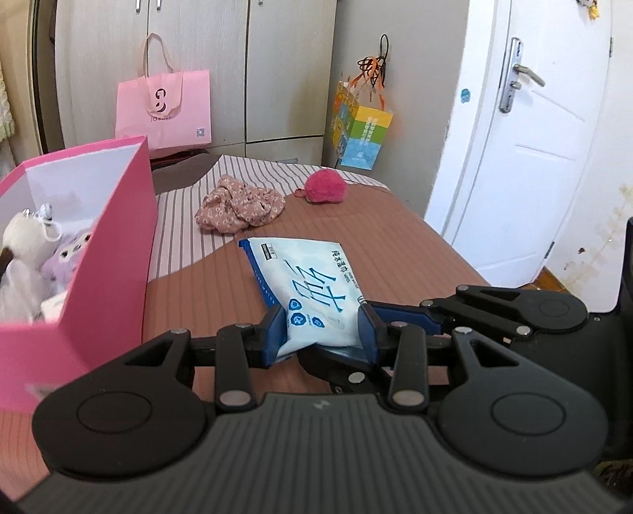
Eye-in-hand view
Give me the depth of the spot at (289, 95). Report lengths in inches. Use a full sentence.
The camera is separated from the spot at (289, 95) by 41.0 in.

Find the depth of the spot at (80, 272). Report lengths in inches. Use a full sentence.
The z-distance from the camera to the spot at (80, 272) is 4.5 in.

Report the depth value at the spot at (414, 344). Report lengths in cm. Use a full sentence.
The spot at (414, 344) has a depth from the camera of 8.7 cm.

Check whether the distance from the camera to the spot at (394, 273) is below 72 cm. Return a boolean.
True

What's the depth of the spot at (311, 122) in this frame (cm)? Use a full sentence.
The camera is separated from the spot at (311, 122) by 115.7 cm.

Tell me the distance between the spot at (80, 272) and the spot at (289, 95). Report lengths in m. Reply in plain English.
Straight-line distance, the spot at (80, 272) to the spot at (289, 95): 1.100 m.

